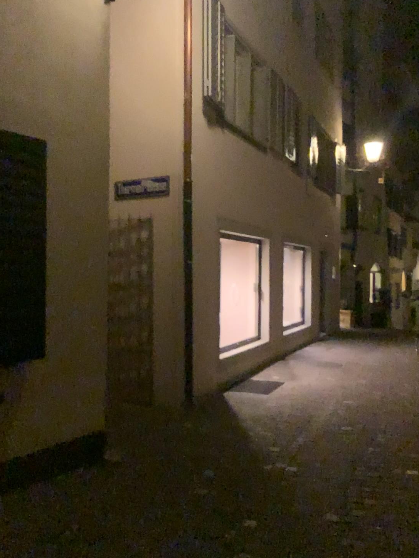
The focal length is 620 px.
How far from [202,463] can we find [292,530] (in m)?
1.27

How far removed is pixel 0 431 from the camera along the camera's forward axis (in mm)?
4155

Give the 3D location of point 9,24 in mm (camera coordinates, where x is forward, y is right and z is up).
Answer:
(4134, -1336, 1699)

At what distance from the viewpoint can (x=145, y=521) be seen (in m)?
3.79

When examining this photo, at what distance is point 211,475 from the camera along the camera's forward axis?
4.61m

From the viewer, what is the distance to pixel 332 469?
480 centimetres

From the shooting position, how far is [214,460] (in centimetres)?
492

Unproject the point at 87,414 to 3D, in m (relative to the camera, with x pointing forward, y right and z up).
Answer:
(4.91, -0.97, -1.08)

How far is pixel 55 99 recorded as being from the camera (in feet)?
14.9

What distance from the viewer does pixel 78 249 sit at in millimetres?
4798

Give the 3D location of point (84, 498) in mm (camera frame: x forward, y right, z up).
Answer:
(4079, -824, -1445)

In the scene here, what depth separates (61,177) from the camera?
182 inches

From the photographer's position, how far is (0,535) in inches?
138
